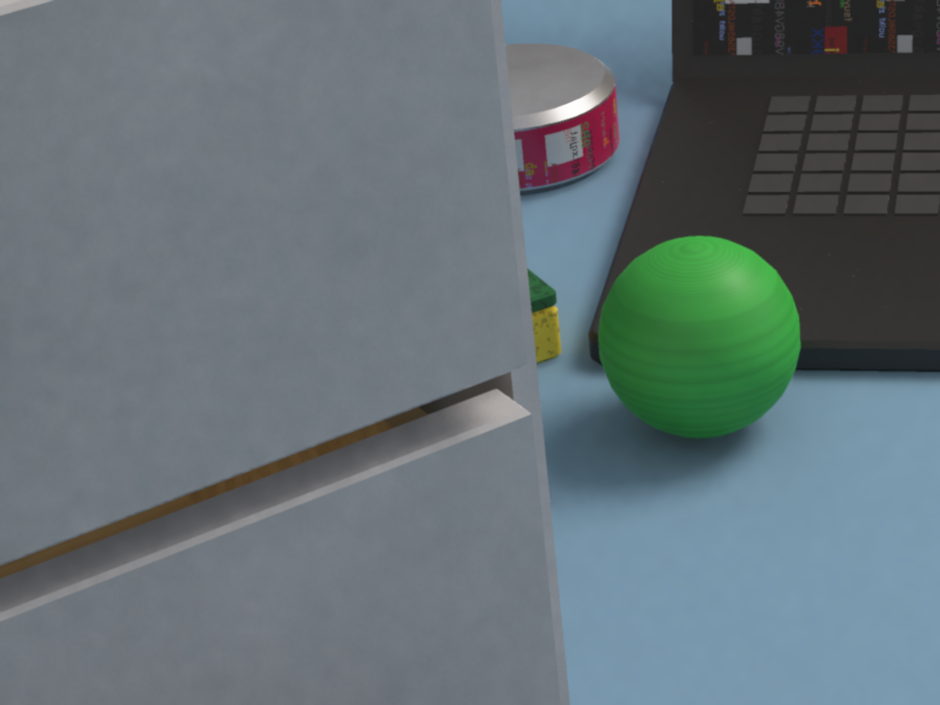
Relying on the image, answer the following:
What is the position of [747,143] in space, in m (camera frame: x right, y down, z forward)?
(0.112, -0.084, 1.035)

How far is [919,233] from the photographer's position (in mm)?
949

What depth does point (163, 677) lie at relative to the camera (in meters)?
0.46

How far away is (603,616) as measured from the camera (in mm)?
774

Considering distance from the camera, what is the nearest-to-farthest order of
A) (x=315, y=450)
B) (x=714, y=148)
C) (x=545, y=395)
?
(x=315, y=450), (x=545, y=395), (x=714, y=148)

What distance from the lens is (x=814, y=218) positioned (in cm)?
96.9

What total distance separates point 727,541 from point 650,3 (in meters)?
0.47

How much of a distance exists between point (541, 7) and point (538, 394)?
753 millimetres

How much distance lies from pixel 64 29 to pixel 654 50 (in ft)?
2.57

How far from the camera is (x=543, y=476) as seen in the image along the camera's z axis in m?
0.50

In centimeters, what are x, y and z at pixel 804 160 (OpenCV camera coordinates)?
(13.2, -7.6, 101.3)

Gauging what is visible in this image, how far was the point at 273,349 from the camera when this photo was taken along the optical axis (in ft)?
1.45

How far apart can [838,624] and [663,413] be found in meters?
0.11

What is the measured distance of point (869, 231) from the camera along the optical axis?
955mm

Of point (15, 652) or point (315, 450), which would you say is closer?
point (15, 652)

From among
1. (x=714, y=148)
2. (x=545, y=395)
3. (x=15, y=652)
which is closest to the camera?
(x=15, y=652)

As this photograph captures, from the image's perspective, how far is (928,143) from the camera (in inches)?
39.97

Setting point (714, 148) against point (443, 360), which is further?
point (714, 148)

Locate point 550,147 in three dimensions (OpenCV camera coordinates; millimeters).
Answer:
(32, -82, 1029)

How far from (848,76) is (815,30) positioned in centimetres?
2.4

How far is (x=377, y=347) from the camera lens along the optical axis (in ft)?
1.49

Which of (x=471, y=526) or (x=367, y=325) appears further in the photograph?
(x=471, y=526)

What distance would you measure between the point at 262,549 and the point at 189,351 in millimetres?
44
